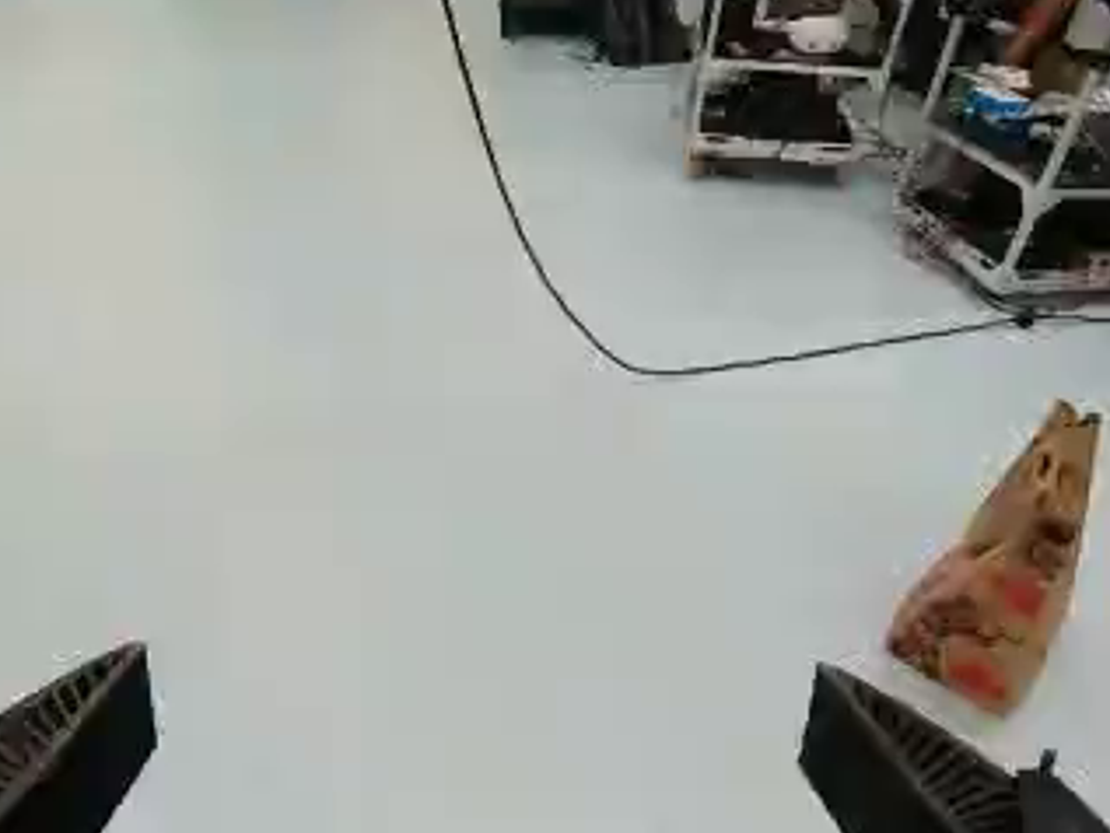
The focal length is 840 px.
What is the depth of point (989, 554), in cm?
111.0
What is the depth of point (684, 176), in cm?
281.7
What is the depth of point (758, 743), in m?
1.174
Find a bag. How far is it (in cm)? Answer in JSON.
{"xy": [1003, 568], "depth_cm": 107.0}
